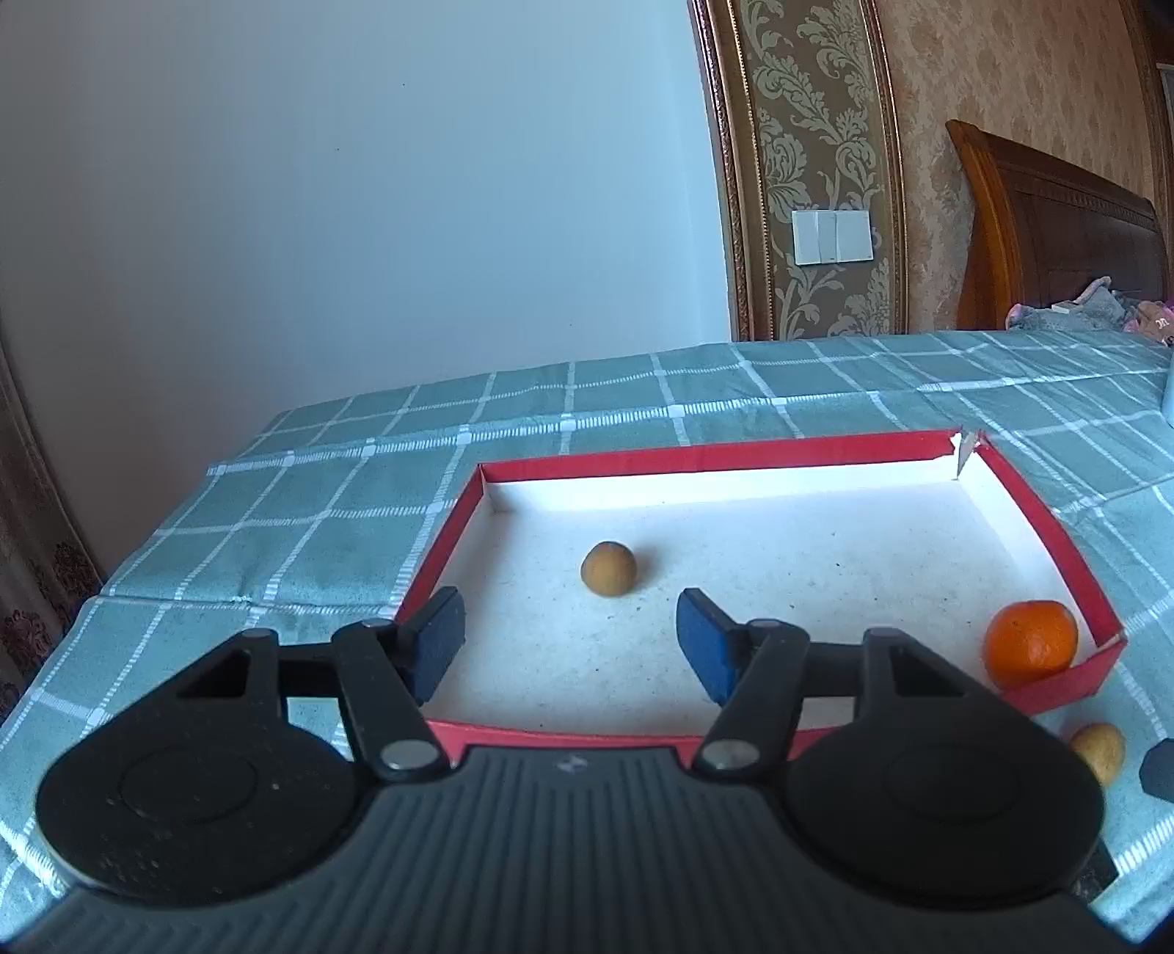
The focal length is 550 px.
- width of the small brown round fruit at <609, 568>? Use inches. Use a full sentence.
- The span of the small brown round fruit at <609, 568> from edge to edge is 1.0 in.
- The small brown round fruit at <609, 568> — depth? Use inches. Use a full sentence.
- Along the camera's viewing axis, the small brown round fruit at <609, 568> is 10.0 in out.
